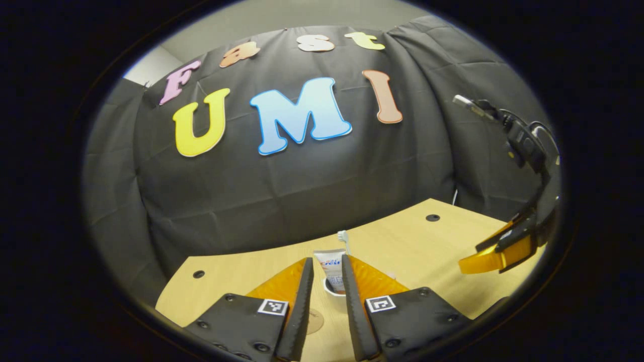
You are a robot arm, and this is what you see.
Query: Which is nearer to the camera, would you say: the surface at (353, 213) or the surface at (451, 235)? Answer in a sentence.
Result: The nearer one is the surface at (451, 235).
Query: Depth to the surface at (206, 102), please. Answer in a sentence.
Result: That's 515 mm.
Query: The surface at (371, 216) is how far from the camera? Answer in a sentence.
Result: The camera is 691 mm from the surface at (371, 216).
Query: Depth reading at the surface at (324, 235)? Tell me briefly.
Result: Looks like 666 mm.
